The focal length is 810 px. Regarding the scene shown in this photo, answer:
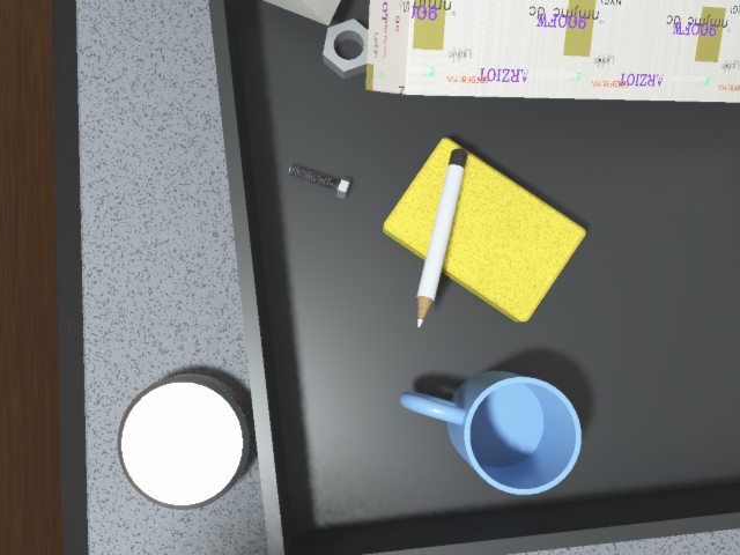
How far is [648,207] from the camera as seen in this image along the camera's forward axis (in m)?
0.561

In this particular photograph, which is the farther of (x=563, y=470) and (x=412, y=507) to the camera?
(x=412, y=507)

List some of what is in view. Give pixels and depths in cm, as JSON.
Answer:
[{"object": "mug", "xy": [509, 429], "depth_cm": 54.4}, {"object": "can", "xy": [185, 441], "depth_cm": 50.9}, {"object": "nut", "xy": [340, 35], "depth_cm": 55.0}, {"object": "sponge", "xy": [487, 234], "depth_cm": 52.7}]

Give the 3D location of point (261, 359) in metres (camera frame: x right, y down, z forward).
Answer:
(-0.064, 0.048, 0.474)

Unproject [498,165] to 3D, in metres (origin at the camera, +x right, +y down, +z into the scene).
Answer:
(0.088, -0.076, 0.560)

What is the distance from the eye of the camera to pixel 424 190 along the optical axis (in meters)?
0.527

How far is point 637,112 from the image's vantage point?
1.856 ft

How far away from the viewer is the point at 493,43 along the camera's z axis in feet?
1.391

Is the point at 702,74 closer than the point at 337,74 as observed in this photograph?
Yes

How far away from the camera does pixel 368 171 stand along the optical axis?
0.557 meters

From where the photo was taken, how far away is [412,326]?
550mm

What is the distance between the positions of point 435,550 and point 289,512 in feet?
0.357

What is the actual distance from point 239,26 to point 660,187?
0.310 meters

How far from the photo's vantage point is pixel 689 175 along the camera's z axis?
0.564 metres

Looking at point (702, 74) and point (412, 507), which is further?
point (412, 507)

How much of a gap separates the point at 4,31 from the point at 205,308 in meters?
0.696

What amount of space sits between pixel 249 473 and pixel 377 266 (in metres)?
0.165

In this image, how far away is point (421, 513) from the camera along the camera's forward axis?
0.542 m
